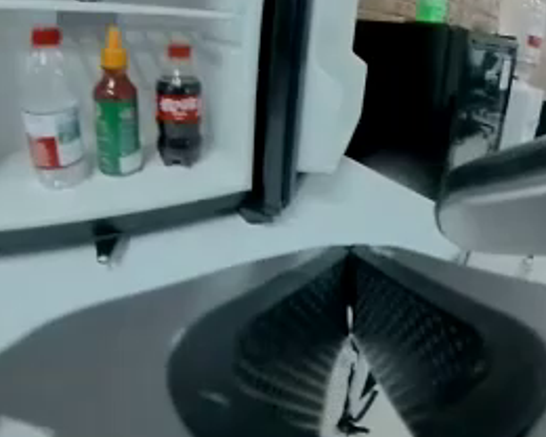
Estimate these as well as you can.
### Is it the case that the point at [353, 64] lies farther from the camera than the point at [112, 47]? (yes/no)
yes

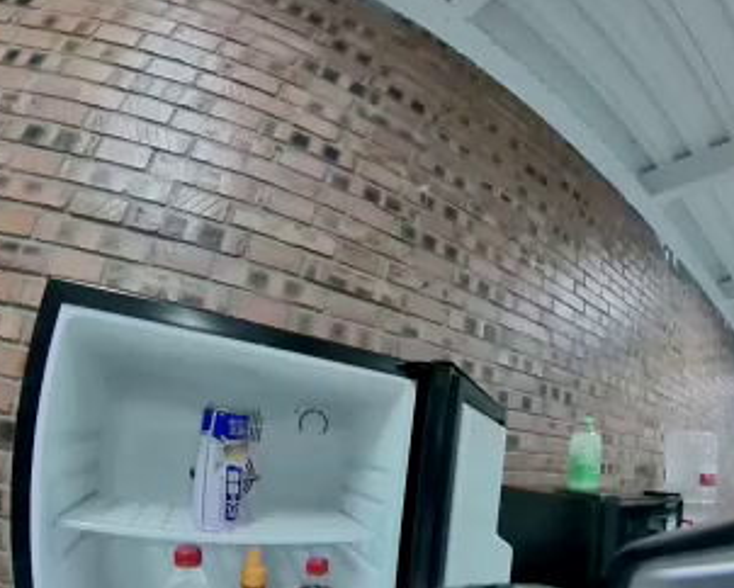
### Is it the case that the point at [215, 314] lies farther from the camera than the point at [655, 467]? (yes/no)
no

